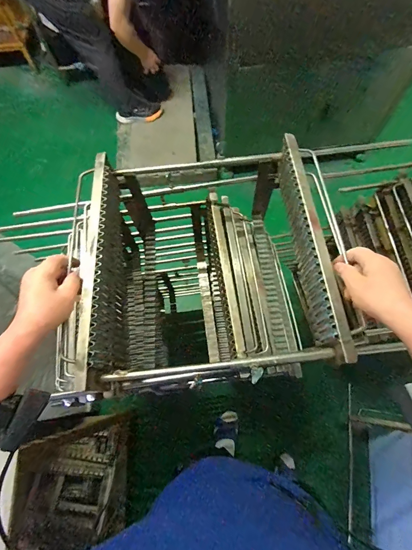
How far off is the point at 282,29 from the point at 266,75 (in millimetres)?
166

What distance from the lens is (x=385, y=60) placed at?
127.6 centimetres

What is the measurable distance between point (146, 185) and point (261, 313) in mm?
377

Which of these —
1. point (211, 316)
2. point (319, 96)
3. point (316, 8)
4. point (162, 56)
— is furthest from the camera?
point (162, 56)

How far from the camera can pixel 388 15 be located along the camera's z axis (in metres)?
1.18

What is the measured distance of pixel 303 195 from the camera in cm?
49.2

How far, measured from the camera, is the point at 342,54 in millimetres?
1241

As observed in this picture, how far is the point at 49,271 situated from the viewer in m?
0.43

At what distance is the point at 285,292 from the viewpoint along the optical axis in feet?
2.58

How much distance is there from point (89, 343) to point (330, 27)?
4.854ft

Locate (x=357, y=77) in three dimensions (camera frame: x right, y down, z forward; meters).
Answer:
(0.698, -0.903, 1.319)

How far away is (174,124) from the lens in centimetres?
201.8

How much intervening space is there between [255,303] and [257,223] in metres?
0.21

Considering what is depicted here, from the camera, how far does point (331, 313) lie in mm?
423

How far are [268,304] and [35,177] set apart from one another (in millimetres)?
2354

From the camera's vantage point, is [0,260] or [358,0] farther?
[358,0]

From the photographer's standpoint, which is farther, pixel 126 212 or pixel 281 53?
pixel 281 53

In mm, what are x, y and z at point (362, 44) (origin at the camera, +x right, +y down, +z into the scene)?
(671, -986, 1234)

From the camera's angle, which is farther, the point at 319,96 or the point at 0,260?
the point at 319,96

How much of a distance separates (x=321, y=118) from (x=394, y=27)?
0.40 meters

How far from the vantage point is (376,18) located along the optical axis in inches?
46.20

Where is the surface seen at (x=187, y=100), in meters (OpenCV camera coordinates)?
(-0.122, -1.181, 1.959)

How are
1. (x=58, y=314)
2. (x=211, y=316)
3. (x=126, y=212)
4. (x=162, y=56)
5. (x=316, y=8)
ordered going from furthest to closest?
(x=162, y=56), (x=316, y=8), (x=211, y=316), (x=126, y=212), (x=58, y=314)
